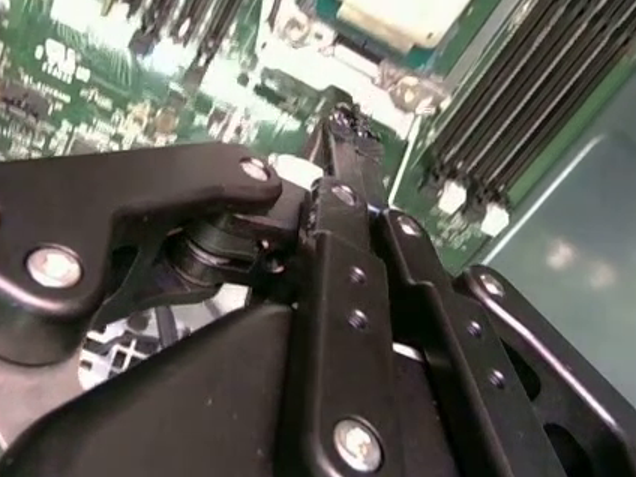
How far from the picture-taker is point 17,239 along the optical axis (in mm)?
69

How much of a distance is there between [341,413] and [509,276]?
183 millimetres

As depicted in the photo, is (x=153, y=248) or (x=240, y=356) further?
(x=153, y=248)

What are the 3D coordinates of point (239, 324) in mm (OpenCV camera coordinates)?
(-11, 12, 83)

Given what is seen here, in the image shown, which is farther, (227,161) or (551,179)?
(551,179)

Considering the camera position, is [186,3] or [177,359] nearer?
[177,359]

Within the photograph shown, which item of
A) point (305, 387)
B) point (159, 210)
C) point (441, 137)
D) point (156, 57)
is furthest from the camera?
point (441, 137)

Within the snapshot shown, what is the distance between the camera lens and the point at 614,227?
0.646 ft

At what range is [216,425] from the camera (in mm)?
67

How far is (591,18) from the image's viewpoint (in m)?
0.202

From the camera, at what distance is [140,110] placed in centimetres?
21.9

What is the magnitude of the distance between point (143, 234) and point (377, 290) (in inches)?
1.50

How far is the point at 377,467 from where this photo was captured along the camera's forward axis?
65 millimetres

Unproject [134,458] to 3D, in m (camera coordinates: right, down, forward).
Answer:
(-0.018, 0.021, 0.059)

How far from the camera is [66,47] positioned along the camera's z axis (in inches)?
8.09

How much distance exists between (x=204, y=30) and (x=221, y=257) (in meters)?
0.116

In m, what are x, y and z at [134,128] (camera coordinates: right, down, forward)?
(-0.071, -0.042, 0.224)

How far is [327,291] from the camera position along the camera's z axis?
0.288 ft

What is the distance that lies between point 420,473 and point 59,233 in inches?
2.13

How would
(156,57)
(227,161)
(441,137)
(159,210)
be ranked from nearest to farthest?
1. (159,210)
2. (227,161)
3. (156,57)
4. (441,137)

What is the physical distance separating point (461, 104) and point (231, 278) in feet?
0.452

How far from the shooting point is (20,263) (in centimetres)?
6.7
